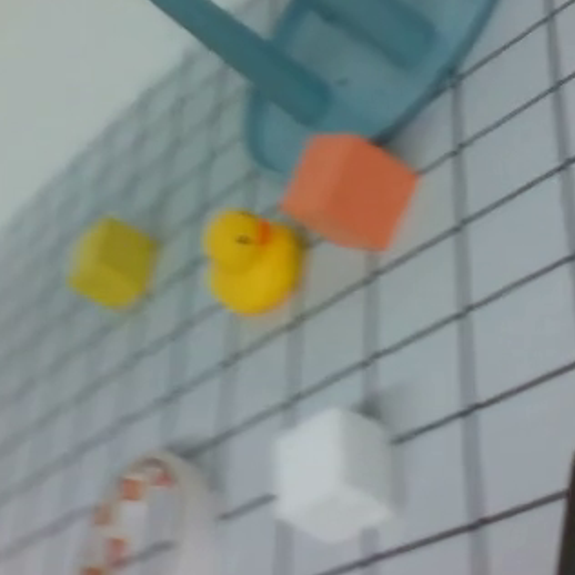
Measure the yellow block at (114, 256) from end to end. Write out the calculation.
Physical size ≈ 4.8 cm
Edges: (99, 302), (126, 223)
Size in the image = √((126 − 99)² + (302 − 223)²) = 83 px
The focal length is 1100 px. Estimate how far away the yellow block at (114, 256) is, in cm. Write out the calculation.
Depth = focal length × physical size / size in the image = 1100 × 4.8 / 83 = 63.6 cm
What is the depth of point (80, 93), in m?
0.815
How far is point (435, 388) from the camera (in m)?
0.373
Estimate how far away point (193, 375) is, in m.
0.517
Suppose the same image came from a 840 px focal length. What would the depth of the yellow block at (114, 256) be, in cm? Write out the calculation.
Depth = focal length × physical size / size in the image = 840 × 4.8 / 83 = 48.6 cm
